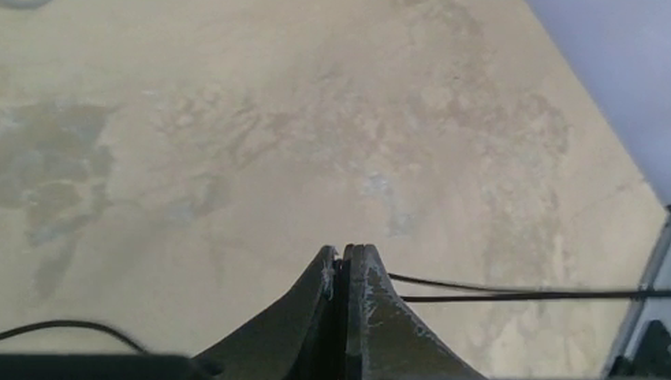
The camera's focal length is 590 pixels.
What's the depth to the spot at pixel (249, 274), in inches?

Approximately 15.4 in.

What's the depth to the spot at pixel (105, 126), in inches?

Approximately 14.5 in.

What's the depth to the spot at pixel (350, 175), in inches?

Approximately 18.0 in.

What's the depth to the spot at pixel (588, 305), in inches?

Approximately 22.3 in.

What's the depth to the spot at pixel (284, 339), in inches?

Approximately 3.6 in.

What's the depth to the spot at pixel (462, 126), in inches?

Approximately 21.3 in.

